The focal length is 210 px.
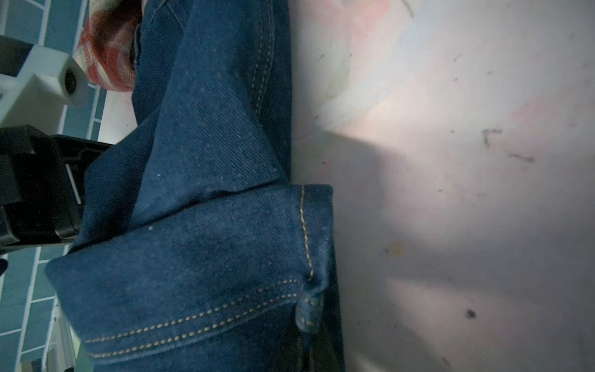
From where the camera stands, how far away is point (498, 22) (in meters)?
0.081

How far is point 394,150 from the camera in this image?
98mm

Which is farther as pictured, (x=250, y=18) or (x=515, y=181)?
(x=250, y=18)

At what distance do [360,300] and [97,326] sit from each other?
11.6cm

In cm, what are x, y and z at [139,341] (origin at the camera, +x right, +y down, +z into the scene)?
(-6.7, 5.7, 8.6)

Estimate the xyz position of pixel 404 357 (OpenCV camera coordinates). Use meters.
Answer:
(0.043, 0.064, 0.087)

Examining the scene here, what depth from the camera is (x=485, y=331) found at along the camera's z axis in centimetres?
7.5

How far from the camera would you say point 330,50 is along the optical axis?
0.400 feet

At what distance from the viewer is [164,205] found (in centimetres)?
9.3

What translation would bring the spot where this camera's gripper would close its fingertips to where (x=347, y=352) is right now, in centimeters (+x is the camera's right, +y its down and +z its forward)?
(2.3, 2.2, 0.7)

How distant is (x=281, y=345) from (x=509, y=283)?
81 mm

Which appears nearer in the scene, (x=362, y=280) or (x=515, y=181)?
(x=515, y=181)

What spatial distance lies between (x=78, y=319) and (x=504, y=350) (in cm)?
16.9

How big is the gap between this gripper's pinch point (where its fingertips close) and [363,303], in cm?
3.0

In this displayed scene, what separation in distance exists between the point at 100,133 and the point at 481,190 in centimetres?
59.5

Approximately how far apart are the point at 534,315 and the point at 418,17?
0.395ft

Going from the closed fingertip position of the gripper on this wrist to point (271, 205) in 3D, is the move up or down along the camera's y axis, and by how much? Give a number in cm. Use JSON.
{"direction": "up", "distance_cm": 4.5}

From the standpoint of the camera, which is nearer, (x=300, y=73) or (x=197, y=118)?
(x=197, y=118)

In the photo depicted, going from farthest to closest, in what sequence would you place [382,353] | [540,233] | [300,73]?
[300,73] > [382,353] > [540,233]

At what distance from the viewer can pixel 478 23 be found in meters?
0.085

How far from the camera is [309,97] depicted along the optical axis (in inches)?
5.01

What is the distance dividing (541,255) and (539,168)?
0.090ft

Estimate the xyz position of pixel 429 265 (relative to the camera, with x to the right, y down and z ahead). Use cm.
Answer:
(5.2, 2.8, 8.6)

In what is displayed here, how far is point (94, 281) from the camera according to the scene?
8.9 cm

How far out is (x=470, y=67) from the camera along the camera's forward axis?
8.5cm

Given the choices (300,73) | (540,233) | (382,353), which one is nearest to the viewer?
(540,233)

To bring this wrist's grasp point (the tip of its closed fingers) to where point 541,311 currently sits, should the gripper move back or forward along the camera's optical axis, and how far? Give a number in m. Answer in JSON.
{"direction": "back", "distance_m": 0.026}
